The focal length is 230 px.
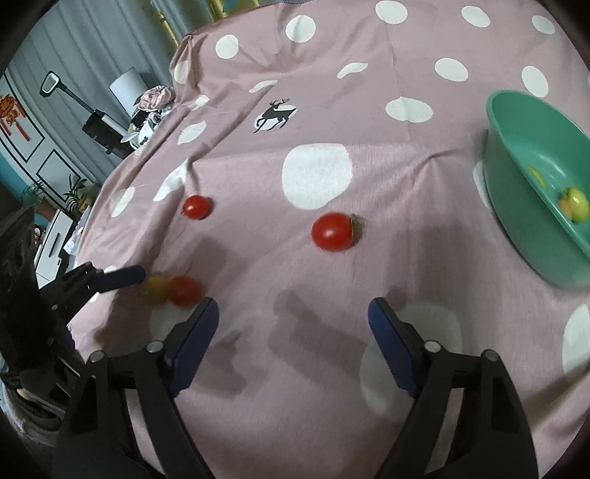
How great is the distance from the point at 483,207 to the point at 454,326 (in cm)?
12.0

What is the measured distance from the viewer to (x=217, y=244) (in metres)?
0.21

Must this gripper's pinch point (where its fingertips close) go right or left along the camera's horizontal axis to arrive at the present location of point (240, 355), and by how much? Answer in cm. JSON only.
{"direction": "left", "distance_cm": 4.2}

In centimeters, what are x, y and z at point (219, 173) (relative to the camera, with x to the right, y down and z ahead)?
(-8.8, -7.6, 24.1)

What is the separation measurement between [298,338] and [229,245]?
10.8cm

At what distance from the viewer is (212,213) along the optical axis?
0.24 meters

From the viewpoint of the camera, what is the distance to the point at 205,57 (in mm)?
404

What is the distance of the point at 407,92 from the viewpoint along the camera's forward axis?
258 mm

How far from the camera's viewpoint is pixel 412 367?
64 millimetres

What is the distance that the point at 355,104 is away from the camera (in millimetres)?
271

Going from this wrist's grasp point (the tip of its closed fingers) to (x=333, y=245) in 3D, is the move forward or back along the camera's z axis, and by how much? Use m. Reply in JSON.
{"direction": "forward", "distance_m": 0.030}

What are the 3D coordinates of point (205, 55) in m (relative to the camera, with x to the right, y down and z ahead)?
(-0.233, -0.476, 0.400)

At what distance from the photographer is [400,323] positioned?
3.41 inches

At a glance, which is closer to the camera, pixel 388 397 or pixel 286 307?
pixel 388 397

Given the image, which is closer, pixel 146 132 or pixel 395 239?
pixel 395 239

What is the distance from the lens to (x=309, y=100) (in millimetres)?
309

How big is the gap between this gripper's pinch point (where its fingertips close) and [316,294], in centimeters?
3.0

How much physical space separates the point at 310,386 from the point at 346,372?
0.03m

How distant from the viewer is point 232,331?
15.9cm

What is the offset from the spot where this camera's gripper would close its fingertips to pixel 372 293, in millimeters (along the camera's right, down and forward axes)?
(49, -1, 12)

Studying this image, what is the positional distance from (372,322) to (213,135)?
0.34 meters

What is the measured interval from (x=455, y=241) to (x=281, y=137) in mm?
234

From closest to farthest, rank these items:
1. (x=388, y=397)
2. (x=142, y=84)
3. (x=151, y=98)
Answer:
1. (x=388, y=397)
2. (x=151, y=98)
3. (x=142, y=84)

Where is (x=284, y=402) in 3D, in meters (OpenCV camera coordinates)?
(-0.008, 0.107, 0.120)

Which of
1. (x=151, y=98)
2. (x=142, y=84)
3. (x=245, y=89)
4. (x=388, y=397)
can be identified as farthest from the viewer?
(x=142, y=84)

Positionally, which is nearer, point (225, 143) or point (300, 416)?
point (300, 416)

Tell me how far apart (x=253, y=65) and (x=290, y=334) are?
0.56 meters
